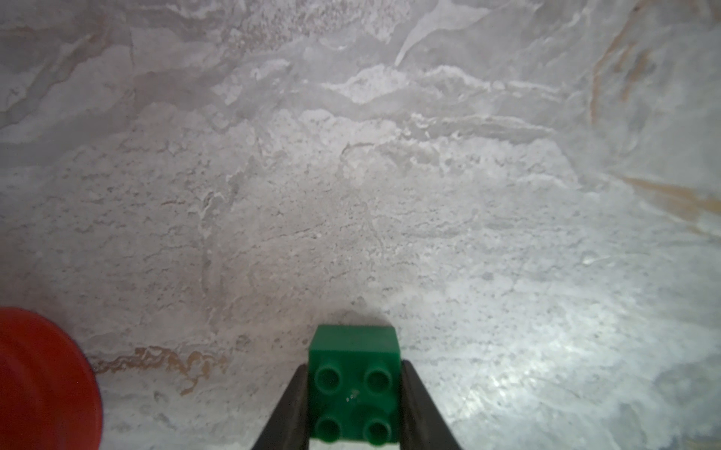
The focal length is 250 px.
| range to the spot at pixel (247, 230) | 11 centimeters. |
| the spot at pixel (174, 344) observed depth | 11 centimeters. |
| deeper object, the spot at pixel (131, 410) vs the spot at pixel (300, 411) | The spot at pixel (131, 410). |
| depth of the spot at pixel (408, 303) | 10 centimeters. |
